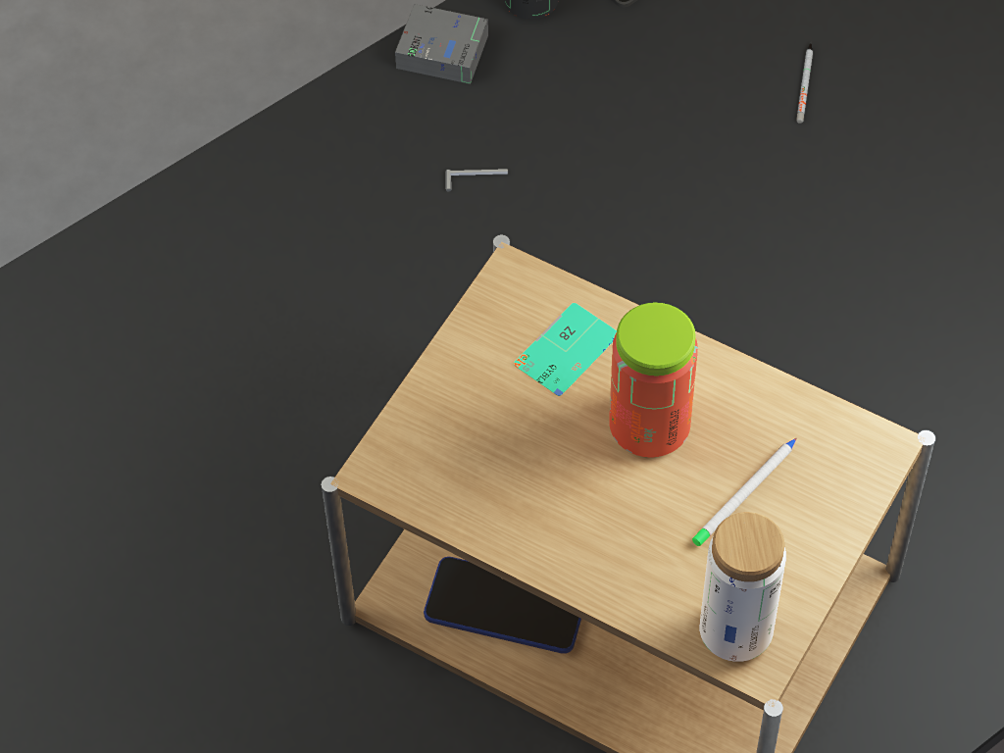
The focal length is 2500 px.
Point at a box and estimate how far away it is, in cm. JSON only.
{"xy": [441, 43], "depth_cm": 269.3}
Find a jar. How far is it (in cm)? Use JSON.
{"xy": [742, 586], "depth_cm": 193.4}
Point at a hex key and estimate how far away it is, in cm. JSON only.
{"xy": [471, 173], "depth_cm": 262.9}
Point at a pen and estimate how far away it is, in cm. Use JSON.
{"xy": [743, 492], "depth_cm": 212.2}
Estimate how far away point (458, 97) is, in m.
2.690
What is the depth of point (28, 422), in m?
2.476
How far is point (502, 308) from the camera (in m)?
2.238
